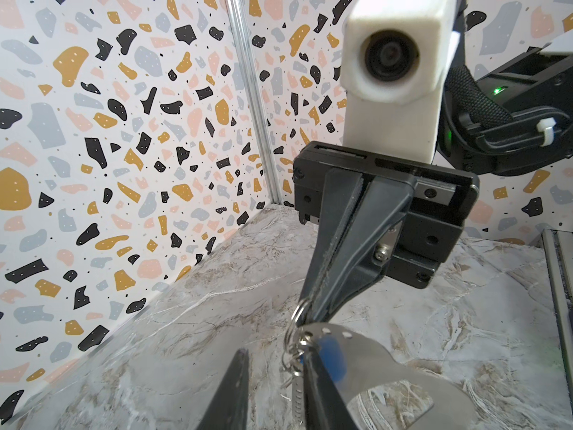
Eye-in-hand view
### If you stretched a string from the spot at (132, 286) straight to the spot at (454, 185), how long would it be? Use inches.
26.0

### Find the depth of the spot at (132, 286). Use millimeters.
564

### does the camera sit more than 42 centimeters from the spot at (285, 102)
Yes.

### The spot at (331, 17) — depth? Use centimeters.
59.3

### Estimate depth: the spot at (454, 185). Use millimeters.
134

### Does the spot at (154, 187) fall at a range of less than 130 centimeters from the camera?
Yes.

